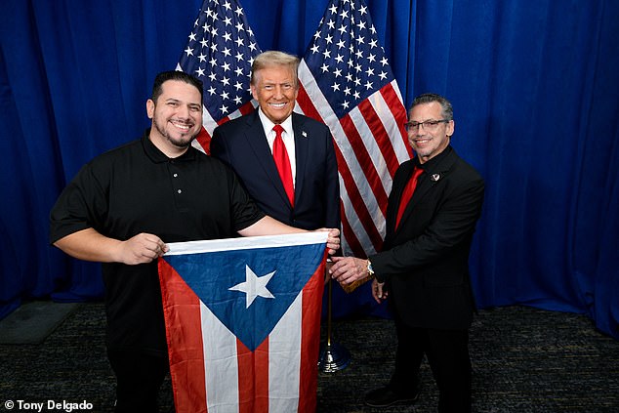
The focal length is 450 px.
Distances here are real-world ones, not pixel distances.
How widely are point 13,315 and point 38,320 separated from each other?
0.86 ft

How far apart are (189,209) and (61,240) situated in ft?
1.57

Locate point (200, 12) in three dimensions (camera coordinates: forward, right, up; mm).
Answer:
(2801, -675, 1205)

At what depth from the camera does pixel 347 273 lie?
2.11m

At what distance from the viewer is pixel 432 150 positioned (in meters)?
2.05

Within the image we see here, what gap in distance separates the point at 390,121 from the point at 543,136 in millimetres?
1388

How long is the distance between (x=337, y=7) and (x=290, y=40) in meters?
0.41

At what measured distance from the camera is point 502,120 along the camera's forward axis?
134 inches

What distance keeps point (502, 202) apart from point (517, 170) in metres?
0.28

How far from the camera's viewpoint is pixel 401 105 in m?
2.97

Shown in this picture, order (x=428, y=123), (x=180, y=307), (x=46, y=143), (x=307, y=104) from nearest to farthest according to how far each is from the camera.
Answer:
(x=180, y=307), (x=428, y=123), (x=307, y=104), (x=46, y=143)

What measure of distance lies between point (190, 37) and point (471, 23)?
1.98 metres

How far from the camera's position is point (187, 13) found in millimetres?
3186

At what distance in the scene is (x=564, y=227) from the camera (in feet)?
11.9

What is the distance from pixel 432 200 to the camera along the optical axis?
80.1 inches

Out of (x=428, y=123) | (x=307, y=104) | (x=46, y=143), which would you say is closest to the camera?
(x=428, y=123)

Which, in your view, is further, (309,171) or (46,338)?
(46,338)

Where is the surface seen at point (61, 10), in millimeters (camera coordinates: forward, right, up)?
(3238, -1781, 1407)

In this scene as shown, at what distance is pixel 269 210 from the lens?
2314mm

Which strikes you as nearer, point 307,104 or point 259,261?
point 259,261

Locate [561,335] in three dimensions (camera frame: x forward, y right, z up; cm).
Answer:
(326, 182, -93)

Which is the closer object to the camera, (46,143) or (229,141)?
(229,141)

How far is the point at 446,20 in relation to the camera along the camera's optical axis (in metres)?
3.16
